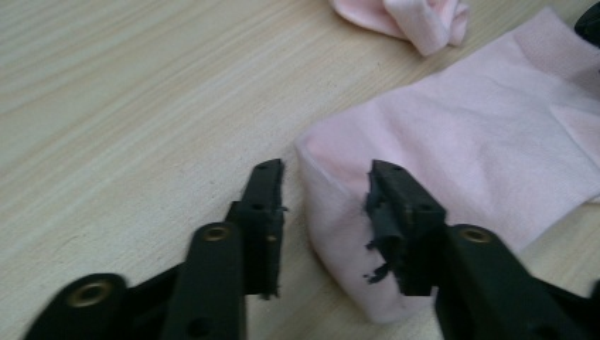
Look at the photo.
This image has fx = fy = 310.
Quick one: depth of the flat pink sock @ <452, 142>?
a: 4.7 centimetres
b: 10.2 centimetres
b
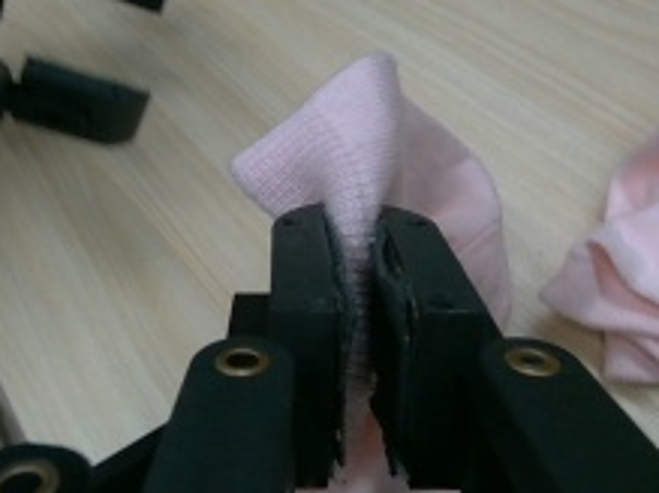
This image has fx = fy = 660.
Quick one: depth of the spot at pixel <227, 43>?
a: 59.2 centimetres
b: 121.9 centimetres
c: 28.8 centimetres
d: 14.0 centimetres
c
